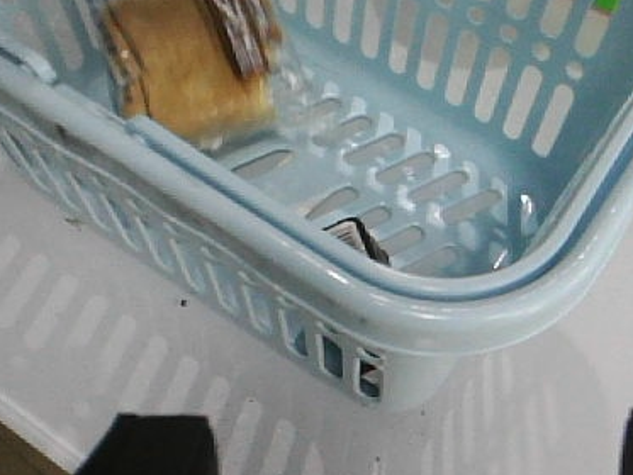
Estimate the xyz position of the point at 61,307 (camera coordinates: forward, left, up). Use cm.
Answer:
(43.2, 12.5, -3.5)

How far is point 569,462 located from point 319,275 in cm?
22.4

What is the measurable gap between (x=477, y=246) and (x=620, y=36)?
134mm

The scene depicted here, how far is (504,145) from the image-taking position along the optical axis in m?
0.46

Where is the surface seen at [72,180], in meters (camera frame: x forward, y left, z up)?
(0.390, 0.108, 0.025)

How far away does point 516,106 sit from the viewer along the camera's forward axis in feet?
1.46

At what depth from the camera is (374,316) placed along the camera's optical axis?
0.755 feet

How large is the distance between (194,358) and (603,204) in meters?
0.24

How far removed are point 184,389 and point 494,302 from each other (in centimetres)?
22.2

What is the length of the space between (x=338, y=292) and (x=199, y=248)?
131mm

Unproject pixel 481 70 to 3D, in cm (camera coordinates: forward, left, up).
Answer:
(43.3, -8.6, 8.8)

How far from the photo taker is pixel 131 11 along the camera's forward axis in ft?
1.43

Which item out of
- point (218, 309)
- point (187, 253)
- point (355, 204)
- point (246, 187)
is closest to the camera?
point (246, 187)

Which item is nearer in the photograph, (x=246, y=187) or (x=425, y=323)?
(x=425, y=323)

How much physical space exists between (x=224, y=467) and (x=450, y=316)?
20.3 centimetres

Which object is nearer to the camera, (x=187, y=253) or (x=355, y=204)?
(x=187, y=253)

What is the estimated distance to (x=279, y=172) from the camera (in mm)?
466

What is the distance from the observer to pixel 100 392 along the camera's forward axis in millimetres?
410

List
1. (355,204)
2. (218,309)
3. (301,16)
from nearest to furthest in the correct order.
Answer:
(218,309), (355,204), (301,16)

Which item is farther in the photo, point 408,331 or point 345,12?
point 345,12

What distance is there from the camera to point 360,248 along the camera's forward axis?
37.9cm

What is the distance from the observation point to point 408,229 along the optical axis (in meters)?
0.45

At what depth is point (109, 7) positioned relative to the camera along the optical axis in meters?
0.44
